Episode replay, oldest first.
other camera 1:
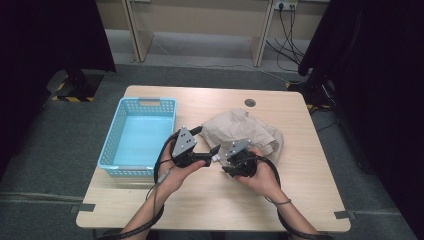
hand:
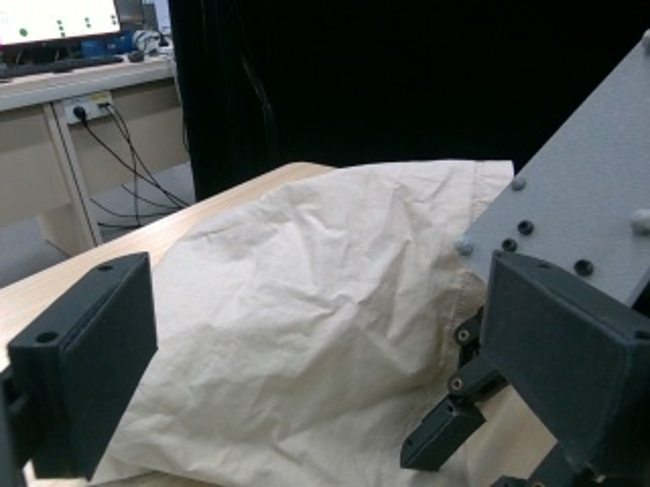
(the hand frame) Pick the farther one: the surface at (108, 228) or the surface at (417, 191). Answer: surface at (108, 228)
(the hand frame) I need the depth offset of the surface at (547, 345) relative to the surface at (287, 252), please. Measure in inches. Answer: -6.1
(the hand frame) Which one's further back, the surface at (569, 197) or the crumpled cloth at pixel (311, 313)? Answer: crumpled cloth at pixel (311, 313)
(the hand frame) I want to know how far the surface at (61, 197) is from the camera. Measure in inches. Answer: 58.9
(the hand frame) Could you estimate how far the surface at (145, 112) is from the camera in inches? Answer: 64.1
